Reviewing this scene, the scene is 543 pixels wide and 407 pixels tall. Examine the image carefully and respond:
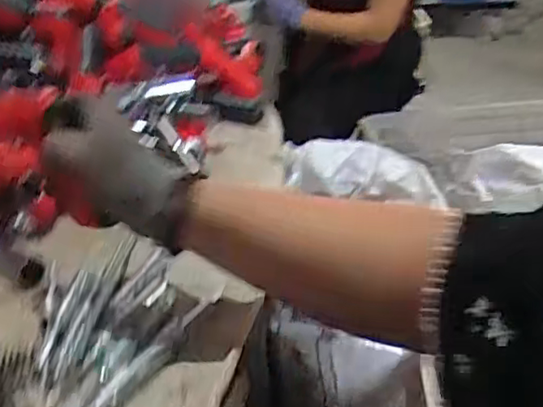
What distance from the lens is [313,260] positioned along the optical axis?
16.92 inches

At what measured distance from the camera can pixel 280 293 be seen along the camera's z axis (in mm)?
447

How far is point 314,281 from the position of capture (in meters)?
0.437

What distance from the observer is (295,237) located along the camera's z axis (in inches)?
16.77

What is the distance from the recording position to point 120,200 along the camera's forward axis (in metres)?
0.430

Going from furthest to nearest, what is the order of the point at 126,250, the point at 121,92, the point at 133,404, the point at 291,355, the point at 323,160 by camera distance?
the point at 323,160
the point at 291,355
the point at 121,92
the point at 126,250
the point at 133,404

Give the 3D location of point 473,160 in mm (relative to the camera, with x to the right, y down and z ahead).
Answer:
(336, -72, 1023)

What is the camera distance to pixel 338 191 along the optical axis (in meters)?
1.088

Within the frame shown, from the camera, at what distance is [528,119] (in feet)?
5.536

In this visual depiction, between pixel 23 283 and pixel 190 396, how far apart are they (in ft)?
0.772

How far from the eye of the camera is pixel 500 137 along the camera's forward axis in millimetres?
1734

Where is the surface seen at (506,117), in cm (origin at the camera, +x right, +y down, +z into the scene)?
(64.1, -23.5, 167.7)

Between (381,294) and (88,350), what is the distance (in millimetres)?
228

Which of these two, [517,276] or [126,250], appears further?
[126,250]

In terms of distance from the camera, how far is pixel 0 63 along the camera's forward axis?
2.506ft

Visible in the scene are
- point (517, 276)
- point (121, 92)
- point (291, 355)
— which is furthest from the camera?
point (291, 355)

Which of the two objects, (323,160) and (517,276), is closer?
(517,276)

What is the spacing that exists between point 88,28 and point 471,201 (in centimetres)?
69.8

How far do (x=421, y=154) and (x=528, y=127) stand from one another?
0.299 meters

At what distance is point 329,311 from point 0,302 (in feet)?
1.004

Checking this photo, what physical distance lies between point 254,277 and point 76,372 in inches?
5.97

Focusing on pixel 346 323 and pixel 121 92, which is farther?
pixel 121 92

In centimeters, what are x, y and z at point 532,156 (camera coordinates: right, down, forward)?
(40.2, -7.2, 94.8)
